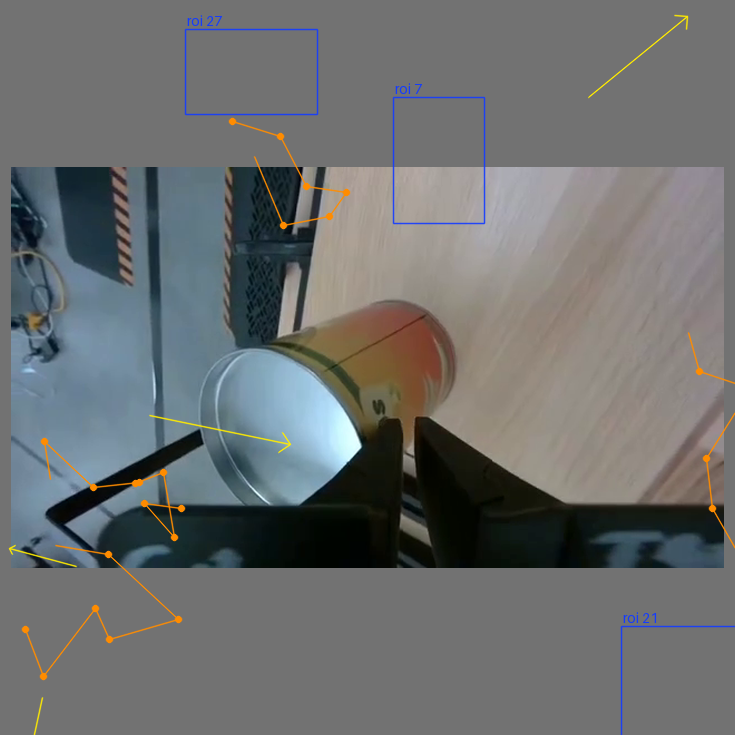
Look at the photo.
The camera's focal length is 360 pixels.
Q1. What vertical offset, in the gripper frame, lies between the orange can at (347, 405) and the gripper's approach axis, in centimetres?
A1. 1.1 up

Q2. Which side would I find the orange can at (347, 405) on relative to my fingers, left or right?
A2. left

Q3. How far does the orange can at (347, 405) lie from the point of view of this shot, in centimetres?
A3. 10.2

